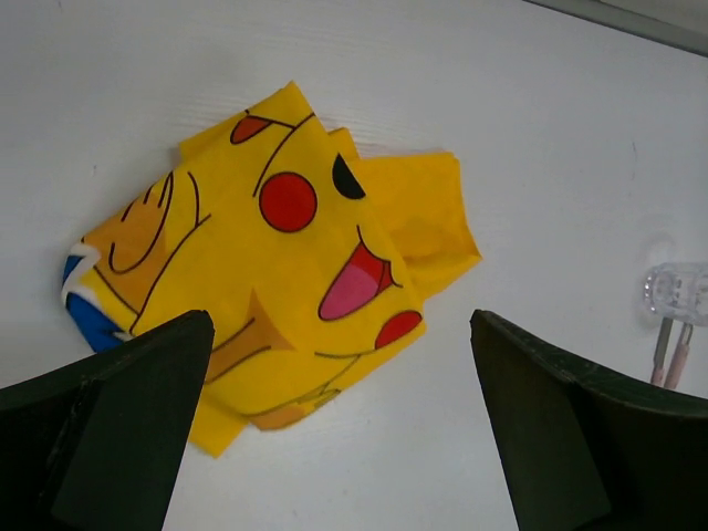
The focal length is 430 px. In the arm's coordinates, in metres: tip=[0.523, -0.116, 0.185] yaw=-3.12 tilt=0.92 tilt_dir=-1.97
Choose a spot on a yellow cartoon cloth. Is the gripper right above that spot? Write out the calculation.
Yellow cartoon cloth: pixel (277, 260)
Going straight down, the gripper lands at: (249, 285)
Error right in the picture ≈ 0.014 m
Error up in the picture ≈ 0.015 m
Picture right, in the arm's axes = (cos(yaw), sin(yaw)) = (cos(-3.12), sin(-3.12)) = (-1.000, -0.022)
Picture up, in the arm's axes = (-sin(yaw), cos(yaw)) = (0.022, -1.000)
Move = error right * picture right + error up * picture up = 0.014 * (-1.000, -0.022) + 0.015 * (0.022, -1.000) = (-0.014, -0.015) m
Goal = tip + move = (0.523, -0.116) + (-0.014, -0.015) = (0.509, -0.131) m
Length of the move = sqrt((-0.014)^2 + (-0.015)^2) = 0.021 m
Lined up (within 0.02 m)? 0.021 >= 0.02, so no
